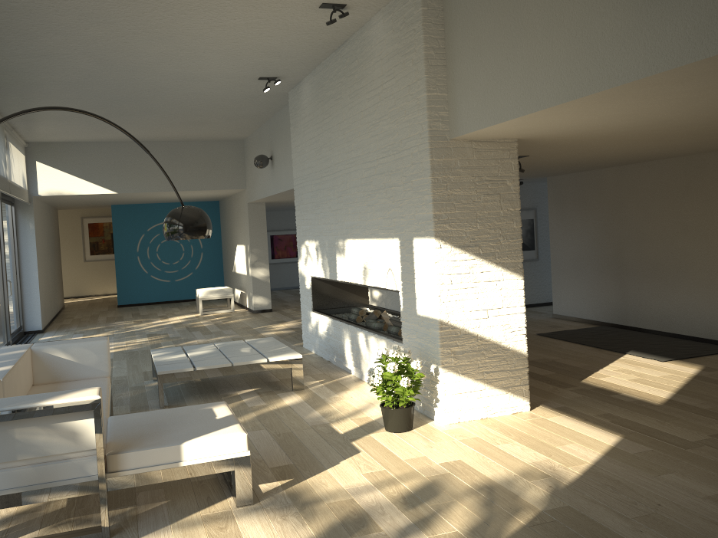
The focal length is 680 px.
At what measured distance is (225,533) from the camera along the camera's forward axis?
3.18 metres

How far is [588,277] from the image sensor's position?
8.73 metres

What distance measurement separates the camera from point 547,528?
3053mm

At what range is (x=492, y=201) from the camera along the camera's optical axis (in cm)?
476

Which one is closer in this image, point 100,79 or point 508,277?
point 508,277

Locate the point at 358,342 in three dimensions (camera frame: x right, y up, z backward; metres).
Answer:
(0.00, -0.68, -6.24)

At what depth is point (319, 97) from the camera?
686 cm

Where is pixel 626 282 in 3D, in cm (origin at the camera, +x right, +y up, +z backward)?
(316, -16, -809)

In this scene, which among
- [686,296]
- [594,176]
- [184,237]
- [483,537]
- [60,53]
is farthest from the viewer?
[594,176]

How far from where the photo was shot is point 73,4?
469 centimetres

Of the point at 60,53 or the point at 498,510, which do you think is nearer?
the point at 498,510

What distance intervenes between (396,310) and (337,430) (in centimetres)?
618

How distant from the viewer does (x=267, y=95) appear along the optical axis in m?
8.13

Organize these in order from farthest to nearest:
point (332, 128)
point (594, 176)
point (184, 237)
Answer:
point (594, 176), point (332, 128), point (184, 237)

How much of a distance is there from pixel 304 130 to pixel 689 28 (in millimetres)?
5185

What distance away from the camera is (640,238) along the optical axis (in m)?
7.82

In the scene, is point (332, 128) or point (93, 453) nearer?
point (93, 453)

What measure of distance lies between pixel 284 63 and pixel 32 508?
4616 mm

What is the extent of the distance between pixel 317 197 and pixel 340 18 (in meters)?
2.38

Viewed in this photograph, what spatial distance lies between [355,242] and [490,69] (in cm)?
241

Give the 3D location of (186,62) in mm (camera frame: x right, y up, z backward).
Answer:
(-1643, 1964, -6398)

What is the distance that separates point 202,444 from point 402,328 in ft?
7.21

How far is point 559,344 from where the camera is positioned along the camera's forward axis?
7459 millimetres
